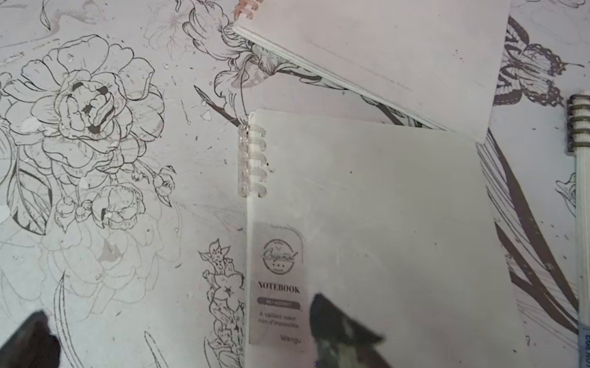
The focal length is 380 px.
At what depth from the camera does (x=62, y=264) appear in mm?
204

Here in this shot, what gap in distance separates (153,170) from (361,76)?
0.530 feet

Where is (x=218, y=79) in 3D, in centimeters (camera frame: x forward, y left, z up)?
(27.0, 5.5, 7.1)

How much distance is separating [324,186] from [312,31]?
0.11m

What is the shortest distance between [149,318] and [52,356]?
13.0cm

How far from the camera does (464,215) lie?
0.28 meters

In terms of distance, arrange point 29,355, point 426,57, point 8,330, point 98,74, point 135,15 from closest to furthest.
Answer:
point 29,355, point 8,330, point 98,74, point 135,15, point 426,57

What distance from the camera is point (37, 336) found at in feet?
0.26

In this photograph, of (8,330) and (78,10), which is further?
(78,10)

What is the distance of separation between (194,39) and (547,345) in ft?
0.90

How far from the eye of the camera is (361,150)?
277mm

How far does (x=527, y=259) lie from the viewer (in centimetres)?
29.4

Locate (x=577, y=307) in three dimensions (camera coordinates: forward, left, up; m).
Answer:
(0.294, -0.155, -0.062)

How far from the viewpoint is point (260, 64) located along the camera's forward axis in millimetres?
284

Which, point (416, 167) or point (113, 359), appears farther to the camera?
point (416, 167)

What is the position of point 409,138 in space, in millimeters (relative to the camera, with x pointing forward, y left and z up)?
(290, -72, 31)

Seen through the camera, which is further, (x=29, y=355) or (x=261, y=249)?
(x=261, y=249)

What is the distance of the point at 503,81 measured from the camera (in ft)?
1.11

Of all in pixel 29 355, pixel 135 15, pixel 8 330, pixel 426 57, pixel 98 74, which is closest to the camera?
pixel 29 355

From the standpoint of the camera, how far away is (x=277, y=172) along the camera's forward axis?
10.03 inches

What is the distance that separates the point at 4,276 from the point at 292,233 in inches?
6.64

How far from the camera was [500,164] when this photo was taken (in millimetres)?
312

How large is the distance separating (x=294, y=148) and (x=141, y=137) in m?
0.10
